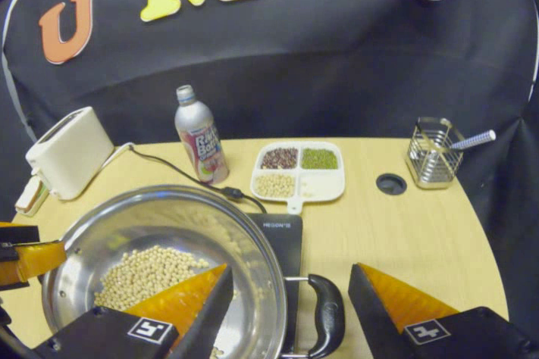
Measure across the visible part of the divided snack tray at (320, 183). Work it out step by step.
Real size ≈ 16.3 cm
Opposite edges: (251, 177), (344, 177)
Size in pixels = 344 − 251 = 93 px
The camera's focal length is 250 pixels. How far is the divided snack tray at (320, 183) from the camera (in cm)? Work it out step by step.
Depth = focal length × real size / size in pixels = 250 × 16.3 / 93 = 43.8 cm
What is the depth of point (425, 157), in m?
0.351
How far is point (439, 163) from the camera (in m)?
0.342
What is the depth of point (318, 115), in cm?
59.6
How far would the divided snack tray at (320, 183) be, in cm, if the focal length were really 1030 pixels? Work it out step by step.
Depth = focal length × real size / size in pixels = 1030 × 16.3 / 93 = 180.5 cm
